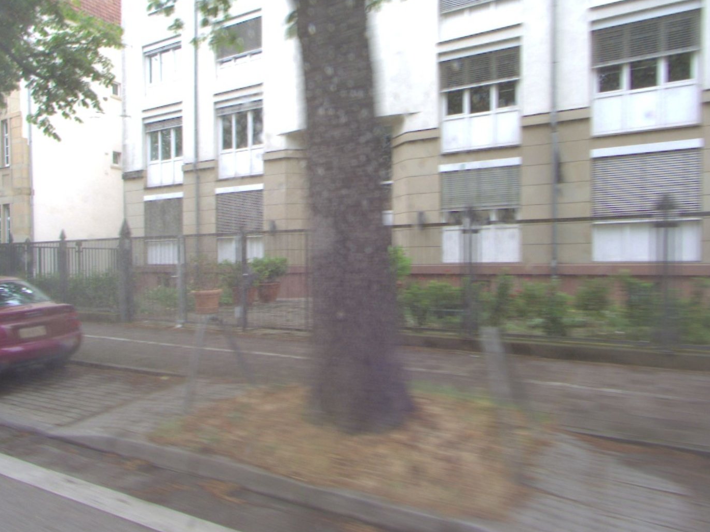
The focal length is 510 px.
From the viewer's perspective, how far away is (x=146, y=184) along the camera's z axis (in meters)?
19.8

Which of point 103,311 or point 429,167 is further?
point 429,167

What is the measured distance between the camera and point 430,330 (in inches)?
329

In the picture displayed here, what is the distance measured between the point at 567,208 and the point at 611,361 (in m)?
6.59

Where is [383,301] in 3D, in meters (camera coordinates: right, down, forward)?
(0.22, 0.26, 4.00)

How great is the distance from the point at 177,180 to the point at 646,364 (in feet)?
55.3

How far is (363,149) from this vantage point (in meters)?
3.95

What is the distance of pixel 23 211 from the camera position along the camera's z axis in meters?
23.8

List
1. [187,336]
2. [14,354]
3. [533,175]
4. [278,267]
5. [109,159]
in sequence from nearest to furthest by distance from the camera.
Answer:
[14,354], [187,336], [533,175], [278,267], [109,159]

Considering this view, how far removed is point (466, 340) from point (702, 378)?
9.60 feet

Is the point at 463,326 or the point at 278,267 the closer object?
the point at 463,326

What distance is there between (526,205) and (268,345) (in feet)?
26.3

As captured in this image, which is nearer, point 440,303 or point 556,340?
point 556,340

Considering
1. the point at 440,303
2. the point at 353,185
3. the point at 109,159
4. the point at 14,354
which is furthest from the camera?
the point at 109,159

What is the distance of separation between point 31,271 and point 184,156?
8827mm

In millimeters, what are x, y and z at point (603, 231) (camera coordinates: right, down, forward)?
(5974, -802, 12695)

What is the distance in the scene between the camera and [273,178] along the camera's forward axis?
16.9 metres

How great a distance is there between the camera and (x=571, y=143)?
12.8 metres

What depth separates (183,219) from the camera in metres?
18.9

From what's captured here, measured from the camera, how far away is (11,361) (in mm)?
6240

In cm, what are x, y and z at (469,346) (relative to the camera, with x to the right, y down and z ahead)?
(176, 119, 795)

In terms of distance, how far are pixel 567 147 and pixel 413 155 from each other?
156 inches

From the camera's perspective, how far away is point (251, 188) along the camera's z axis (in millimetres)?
17327
